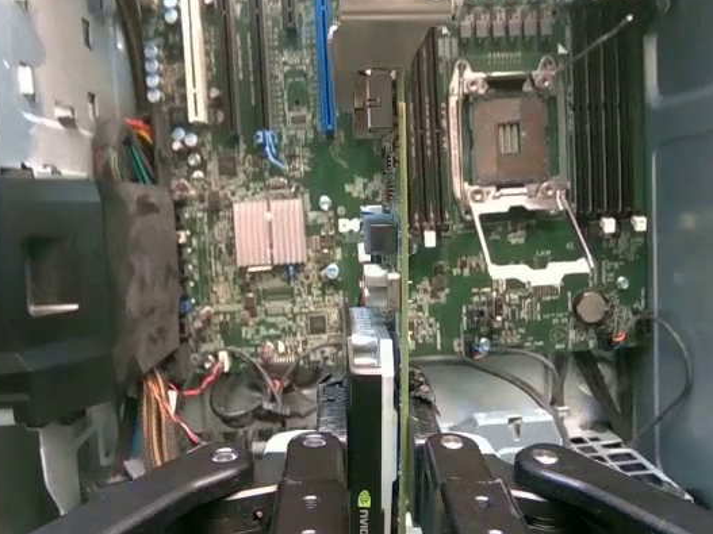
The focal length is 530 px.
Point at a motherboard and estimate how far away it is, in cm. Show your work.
Location: (268, 152)
Opposite edges: (154, 142), (640, 125)
Apparent size = √((640 - 154)² + (142 - 125)²) = 486 px
Actual size ≈ 30.9 cm
Depth = focal length × actual size / apparent size = 530 × 30.9 / 486 = 33.7 cm
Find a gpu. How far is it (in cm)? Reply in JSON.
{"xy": [376, 375], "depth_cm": 12.2}
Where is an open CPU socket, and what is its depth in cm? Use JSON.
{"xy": [512, 138], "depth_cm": 34.5}
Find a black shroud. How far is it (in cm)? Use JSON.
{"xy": [25, 287], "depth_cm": 20.4}
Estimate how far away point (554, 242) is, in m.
0.352
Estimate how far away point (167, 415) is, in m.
0.288
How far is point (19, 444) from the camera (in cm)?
23.9
